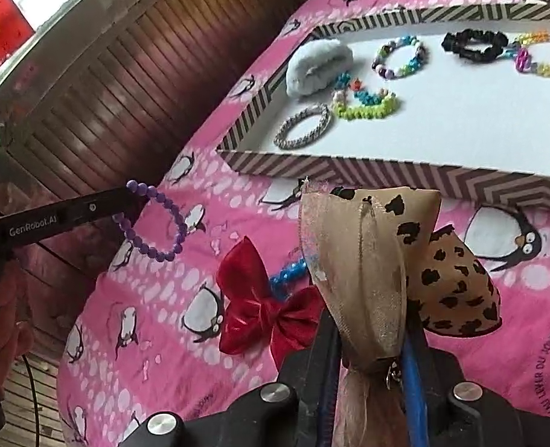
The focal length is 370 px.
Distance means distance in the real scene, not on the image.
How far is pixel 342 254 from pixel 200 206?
1.043 ft

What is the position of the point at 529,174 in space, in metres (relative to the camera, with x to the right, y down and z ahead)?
(0.136, -0.027, 0.166)

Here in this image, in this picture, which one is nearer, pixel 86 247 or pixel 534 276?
pixel 534 276

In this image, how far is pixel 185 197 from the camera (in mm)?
429

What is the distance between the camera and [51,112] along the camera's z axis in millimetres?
469

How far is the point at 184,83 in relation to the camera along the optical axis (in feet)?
2.02

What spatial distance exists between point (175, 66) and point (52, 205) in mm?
484

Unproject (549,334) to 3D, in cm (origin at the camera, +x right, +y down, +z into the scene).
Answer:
(14.0, 6.0, 15.0)

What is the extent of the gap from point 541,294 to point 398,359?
132 mm

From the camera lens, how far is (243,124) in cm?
38.9

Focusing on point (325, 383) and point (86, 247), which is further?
point (86, 247)

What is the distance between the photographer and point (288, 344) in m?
0.23

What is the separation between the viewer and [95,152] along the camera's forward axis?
0.54m

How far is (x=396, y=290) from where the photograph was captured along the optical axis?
92 mm

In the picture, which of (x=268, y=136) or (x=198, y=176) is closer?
(x=268, y=136)

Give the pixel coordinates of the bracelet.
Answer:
(156, 224)

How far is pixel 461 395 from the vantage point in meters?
0.07

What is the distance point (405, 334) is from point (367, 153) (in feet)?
0.76
